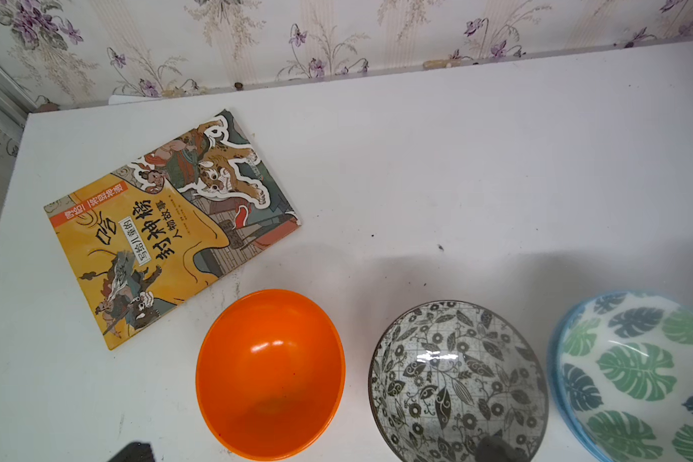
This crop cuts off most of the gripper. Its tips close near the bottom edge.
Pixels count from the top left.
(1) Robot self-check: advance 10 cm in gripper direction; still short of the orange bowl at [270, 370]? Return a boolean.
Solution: true
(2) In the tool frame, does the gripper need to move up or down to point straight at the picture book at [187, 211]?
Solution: Shift down.
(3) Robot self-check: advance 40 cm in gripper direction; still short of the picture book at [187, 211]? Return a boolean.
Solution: false
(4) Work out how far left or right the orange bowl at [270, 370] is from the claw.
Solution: For the orange bowl at [270, 370]: 4.0 cm left.
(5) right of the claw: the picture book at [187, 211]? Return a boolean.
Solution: false
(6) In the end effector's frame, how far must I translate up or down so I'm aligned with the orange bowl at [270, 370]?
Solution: It's 12.1 cm down.
